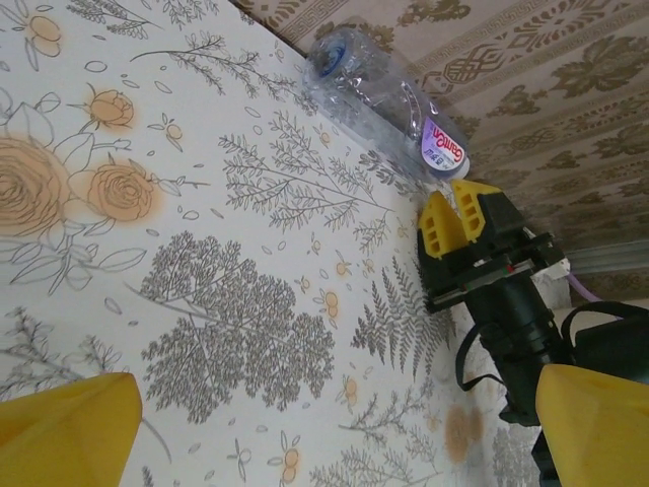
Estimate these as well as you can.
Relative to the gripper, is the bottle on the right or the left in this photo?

right

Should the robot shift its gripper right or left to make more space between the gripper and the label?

left

